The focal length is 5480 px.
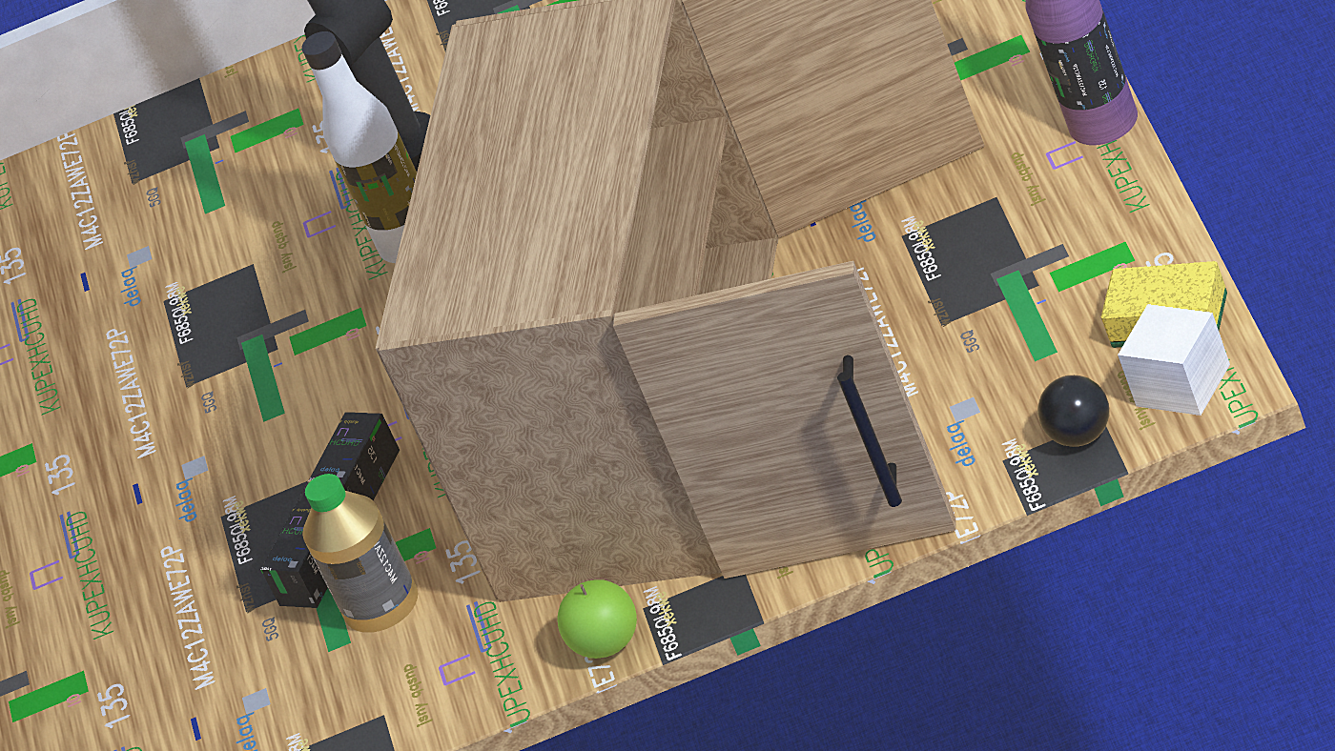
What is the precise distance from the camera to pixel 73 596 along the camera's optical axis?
4.594 m

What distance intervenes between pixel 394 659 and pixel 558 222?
0.395m

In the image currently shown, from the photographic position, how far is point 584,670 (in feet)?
14.216

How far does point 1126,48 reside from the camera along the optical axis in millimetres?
5875

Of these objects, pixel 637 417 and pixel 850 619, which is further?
pixel 850 619

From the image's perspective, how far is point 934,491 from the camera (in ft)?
14.050

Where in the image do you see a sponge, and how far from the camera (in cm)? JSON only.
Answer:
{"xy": [1160, 291], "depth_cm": 438.8}

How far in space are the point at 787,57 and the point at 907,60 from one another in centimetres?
10.7

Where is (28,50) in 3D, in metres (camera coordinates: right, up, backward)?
(-0.584, 0.297, -5.011)

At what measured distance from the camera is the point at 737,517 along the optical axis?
14.135 ft

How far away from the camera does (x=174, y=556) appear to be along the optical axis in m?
4.590

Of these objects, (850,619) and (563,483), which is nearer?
(563,483)

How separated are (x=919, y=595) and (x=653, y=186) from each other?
0.971 m

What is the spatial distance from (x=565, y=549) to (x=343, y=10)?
2.035 ft

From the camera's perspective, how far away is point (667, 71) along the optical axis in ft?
14.822

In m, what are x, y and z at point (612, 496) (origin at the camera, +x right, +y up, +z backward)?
(-0.043, -0.095, -4.319)

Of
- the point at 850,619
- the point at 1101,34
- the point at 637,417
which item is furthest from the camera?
the point at 850,619

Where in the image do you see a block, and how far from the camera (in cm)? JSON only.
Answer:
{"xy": [1174, 359], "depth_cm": 429.1}

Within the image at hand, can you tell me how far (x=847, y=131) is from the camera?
4.592 metres
